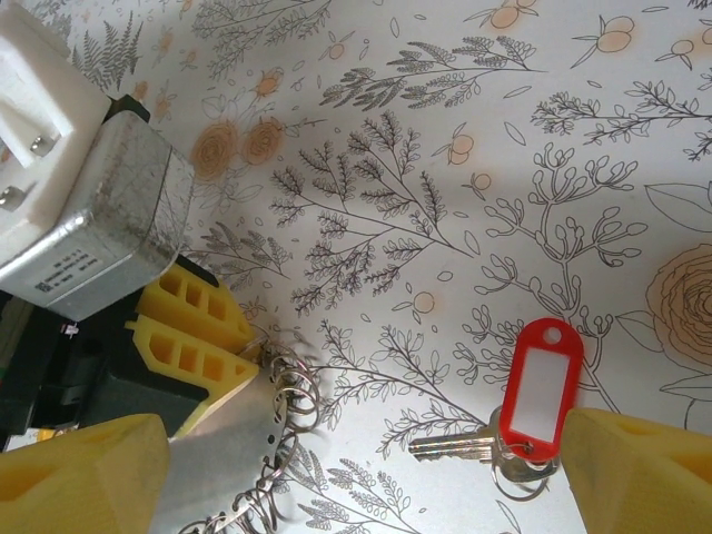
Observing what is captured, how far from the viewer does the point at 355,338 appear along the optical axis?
192 mm

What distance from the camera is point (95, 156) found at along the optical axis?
0.100m

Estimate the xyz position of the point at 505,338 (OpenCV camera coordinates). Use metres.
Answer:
(0.054, 0.027, 0.161)

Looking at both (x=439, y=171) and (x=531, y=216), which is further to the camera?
(x=439, y=171)

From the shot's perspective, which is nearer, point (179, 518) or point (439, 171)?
point (439, 171)

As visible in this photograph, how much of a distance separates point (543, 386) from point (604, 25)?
140mm

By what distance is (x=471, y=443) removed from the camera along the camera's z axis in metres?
0.159

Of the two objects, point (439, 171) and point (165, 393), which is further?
point (439, 171)

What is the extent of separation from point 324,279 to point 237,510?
11.7cm

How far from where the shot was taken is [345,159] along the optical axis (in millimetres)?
217

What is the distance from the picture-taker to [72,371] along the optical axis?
5.41 inches

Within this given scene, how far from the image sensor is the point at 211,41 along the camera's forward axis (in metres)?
0.298

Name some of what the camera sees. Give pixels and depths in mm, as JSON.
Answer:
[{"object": "red-tagged key", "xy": [540, 389], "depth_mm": 151}]

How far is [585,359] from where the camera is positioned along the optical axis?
0.480 feet

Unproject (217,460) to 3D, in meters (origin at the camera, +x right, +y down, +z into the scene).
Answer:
(-0.071, 0.097, 0.217)

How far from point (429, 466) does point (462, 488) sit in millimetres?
14

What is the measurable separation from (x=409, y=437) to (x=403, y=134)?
133 millimetres

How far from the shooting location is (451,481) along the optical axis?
15.9cm
